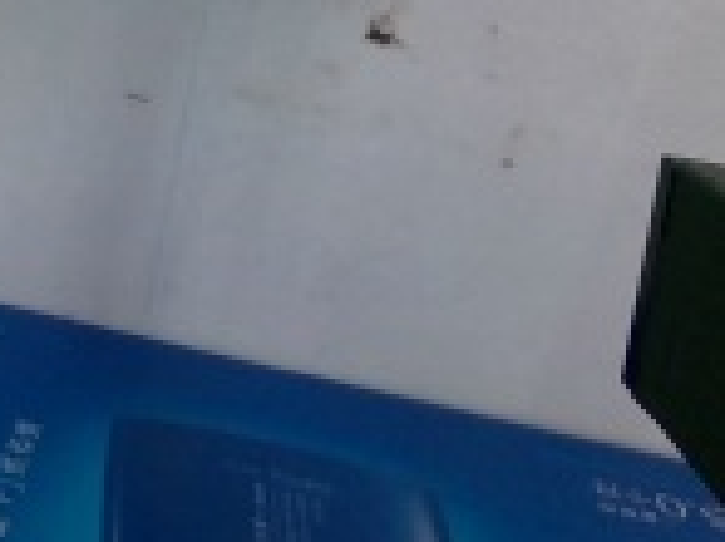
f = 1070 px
more remote of the surface at (224,238) and the surface at (27,421):
surface at (224,238)
camera range to the surface at (466,298) (cm):
27.1
the surface at (337,120) observed depth (cm):
25.3
distance camera to the surface at (337,189) (cm):
25.8
